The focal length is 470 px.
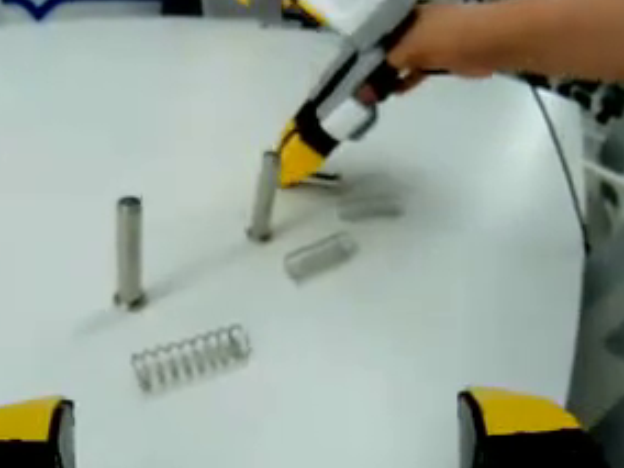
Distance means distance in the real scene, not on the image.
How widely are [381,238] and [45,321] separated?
229 mm

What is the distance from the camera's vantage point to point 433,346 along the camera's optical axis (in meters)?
0.24

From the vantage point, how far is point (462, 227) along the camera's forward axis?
0.38m

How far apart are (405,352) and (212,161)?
23.9cm

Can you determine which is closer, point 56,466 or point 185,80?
point 56,466

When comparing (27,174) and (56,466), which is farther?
(27,174)

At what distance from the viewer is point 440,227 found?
0.37m

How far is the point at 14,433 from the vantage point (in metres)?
0.08

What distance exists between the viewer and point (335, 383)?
0.688 ft

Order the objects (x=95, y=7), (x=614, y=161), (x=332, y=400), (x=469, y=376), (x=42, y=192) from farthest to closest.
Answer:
1. (x=95, y=7)
2. (x=614, y=161)
3. (x=42, y=192)
4. (x=469, y=376)
5. (x=332, y=400)

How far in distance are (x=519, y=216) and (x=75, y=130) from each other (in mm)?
434

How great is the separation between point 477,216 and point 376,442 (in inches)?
10.77

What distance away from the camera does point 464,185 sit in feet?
1.52

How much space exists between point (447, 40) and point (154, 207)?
23.1 centimetres

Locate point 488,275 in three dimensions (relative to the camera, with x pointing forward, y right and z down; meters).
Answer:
(0.320, 0.128, 0.032)

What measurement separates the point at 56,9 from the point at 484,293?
2.37m

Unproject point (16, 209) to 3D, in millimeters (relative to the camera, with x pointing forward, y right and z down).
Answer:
(262, -193, -12)

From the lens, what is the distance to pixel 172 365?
0.638ft

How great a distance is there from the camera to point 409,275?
301 millimetres

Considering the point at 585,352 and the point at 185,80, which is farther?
the point at 185,80

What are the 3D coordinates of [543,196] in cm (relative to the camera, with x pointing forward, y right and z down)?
(49.4, 27.1, -3.7)

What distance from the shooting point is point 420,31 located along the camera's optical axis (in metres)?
0.29

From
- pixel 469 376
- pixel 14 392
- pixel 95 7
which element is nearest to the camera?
pixel 14 392
